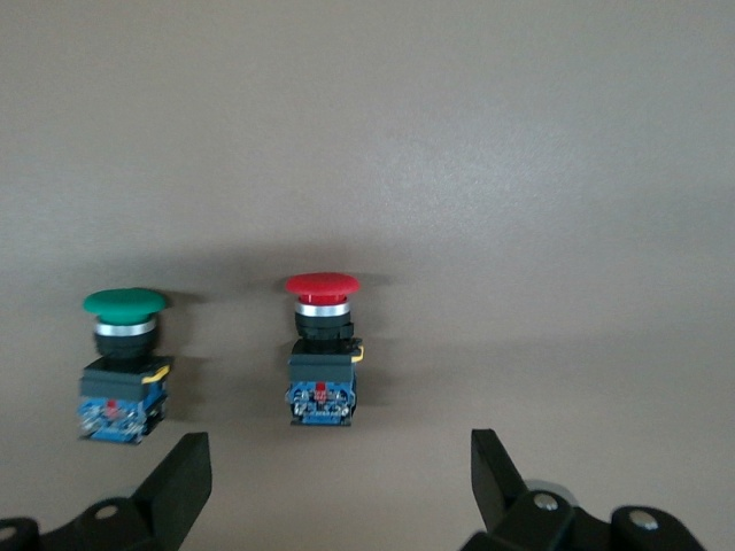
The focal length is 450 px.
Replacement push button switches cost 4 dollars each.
Query: does the gripper need to shift left to line up with the red button @ x=323, y=350
Result: yes
Query: In the wrist-mounted camera's frame, is an up or a down shift needed to point at the red button @ x=323, y=350?
Result: Up in the wrist-cam view.
Query: If we only count the gripper's forward direction, how far is the red button @ x=323, y=350 from the fingertips (centimeters)?
Result: Looks like 7.2 centimeters.
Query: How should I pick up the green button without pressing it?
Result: Grip it by the sides of its body.
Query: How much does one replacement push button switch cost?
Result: 4 dollars
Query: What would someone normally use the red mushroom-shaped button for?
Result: It is normally pressed to stop a machine, often in an emergency.
Query: Can you tell how far the green button @ x=120, y=367 is from the camera (centimeters)?
Result: 23.5 centimeters or so.
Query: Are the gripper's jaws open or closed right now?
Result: They are open.
